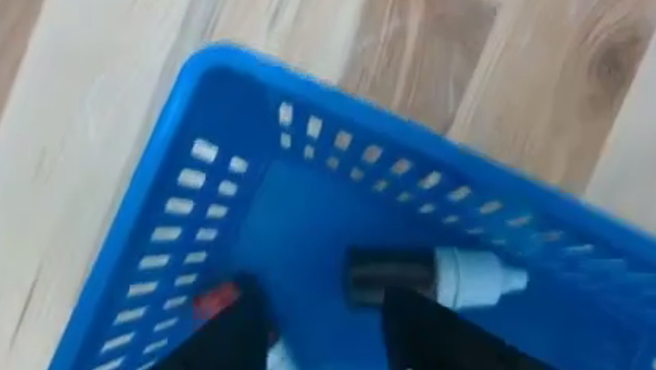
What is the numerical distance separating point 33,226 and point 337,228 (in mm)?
100

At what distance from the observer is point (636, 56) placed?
16.6 cm

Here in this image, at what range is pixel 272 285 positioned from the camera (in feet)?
0.52

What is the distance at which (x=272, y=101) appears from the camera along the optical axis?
0.371 ft

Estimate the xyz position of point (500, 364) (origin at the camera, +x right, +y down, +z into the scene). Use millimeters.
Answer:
(24, 25, 71)

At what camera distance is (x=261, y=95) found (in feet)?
0.36

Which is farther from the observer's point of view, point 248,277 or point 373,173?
point 248,277

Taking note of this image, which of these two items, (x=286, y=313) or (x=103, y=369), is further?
(x=286, y=313)

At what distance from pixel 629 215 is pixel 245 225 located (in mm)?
119

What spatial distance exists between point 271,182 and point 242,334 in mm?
84

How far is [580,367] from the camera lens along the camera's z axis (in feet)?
0.52

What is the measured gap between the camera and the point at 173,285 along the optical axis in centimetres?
13.6

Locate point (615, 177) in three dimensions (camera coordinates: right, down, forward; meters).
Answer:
(0.088, -0.002, 0.165)

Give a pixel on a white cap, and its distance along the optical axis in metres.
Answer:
(468,279), 0.141 metres

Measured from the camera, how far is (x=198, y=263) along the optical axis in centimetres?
14.5

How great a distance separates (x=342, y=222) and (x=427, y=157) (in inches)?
2.30

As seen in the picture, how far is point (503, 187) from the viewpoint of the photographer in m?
0.10
